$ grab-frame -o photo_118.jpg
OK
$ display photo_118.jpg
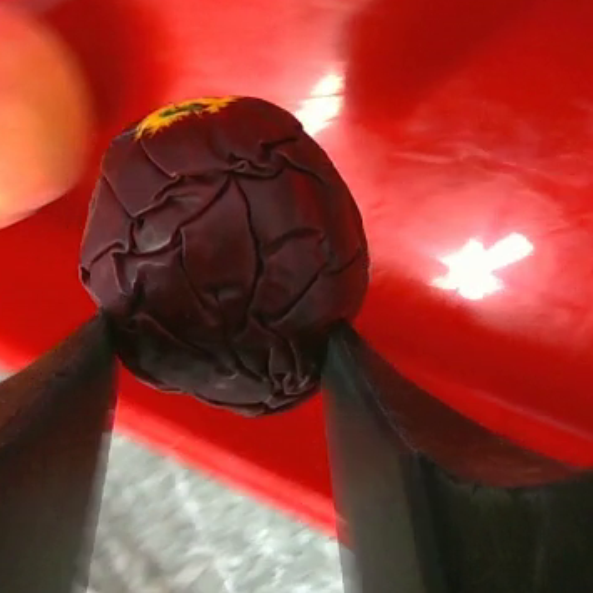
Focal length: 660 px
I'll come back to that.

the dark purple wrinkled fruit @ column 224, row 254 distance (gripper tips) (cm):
2.9
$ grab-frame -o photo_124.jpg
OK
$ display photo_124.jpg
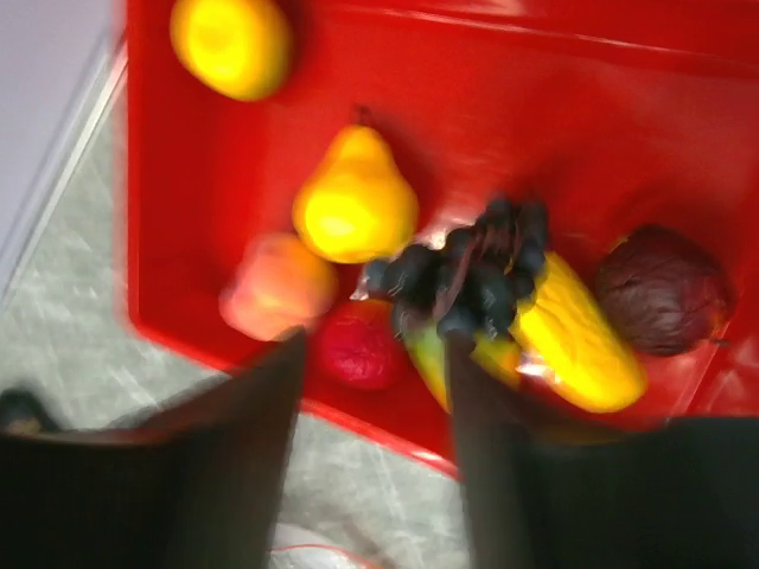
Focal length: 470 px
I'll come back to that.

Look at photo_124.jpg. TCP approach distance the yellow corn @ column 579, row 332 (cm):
7.4
